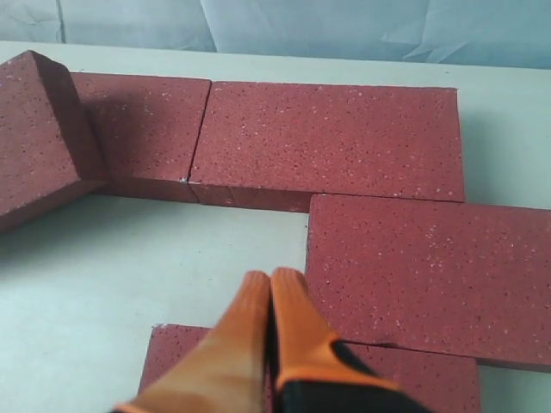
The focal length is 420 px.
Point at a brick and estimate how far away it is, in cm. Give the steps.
Location: (439, 277)
Opposite edges: (425, 350), (437, 203)
Span in the image = sqrt((437 - 425)^2 + (350 - 203)^2) = 147 px
Actual span: about 11.5 cm
Depth = focal length * actual span / span in the image = 420 * 11.5 / 147 = 32.9 cm
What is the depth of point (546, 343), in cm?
29.5
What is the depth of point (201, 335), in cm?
32.2
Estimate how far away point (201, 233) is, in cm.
41.1
